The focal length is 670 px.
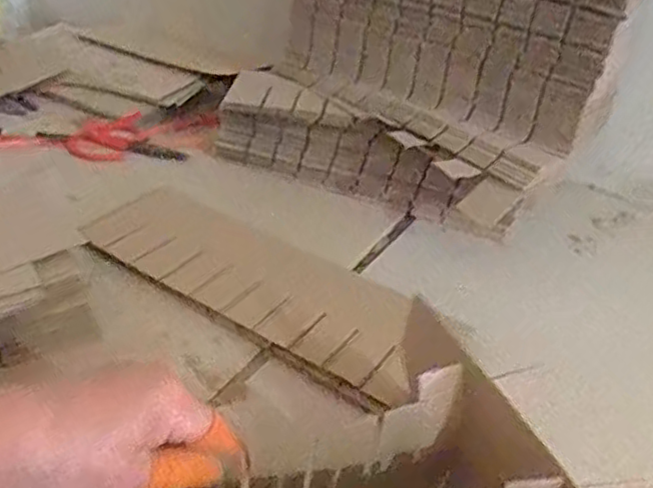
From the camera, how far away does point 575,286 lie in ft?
2.152

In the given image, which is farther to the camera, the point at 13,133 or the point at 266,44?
the point at 266,44

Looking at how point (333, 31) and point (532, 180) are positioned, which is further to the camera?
point (333, 31)

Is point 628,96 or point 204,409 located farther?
point 628,96

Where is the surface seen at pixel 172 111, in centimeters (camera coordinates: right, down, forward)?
(-19.7, -17.0, 85.9)

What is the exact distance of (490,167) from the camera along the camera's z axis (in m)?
0.640

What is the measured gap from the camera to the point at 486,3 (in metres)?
0.668

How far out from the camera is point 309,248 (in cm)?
67.0

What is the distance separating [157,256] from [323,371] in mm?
207

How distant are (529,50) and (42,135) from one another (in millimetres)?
562

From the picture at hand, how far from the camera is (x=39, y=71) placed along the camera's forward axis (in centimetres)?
90.4

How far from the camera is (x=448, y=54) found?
706 millimetres

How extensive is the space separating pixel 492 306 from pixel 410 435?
0.816 ft

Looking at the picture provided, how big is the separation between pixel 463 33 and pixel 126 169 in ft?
1.335

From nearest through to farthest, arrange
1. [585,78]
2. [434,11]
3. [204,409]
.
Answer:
[204,409], [585,78], [434,11]

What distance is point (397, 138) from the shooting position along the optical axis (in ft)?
2.291

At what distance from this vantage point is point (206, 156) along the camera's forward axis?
32.02 inches

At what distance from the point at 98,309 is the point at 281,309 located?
15.2 centimetres

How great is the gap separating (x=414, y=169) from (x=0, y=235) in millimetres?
443

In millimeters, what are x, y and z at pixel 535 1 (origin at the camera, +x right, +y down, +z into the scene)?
(200, -233, 643)

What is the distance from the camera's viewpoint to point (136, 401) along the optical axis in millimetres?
301

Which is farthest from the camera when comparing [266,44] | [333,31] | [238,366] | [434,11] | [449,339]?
[266,44]

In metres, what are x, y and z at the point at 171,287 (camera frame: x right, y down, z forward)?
(-0.137, 0.039, 0.593)
